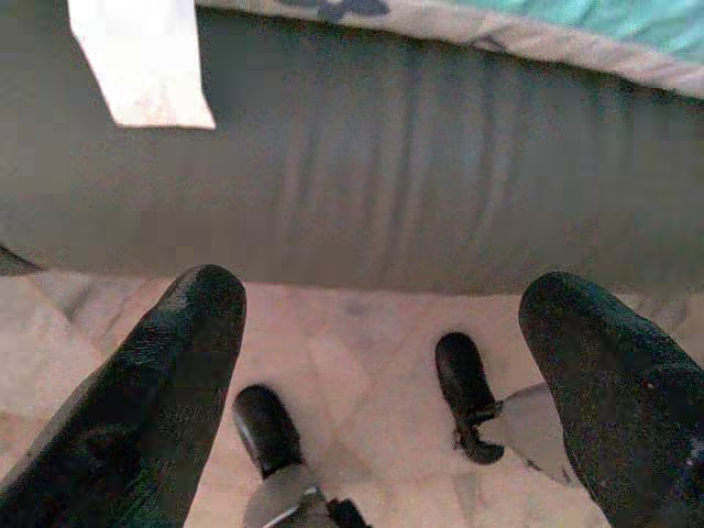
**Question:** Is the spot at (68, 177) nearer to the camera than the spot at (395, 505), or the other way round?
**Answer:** spot at (68, 177)

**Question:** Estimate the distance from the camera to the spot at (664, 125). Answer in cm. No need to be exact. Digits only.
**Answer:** 25

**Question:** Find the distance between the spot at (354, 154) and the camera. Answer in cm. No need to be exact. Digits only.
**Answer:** 22

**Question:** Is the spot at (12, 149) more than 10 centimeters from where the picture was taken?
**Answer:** yes

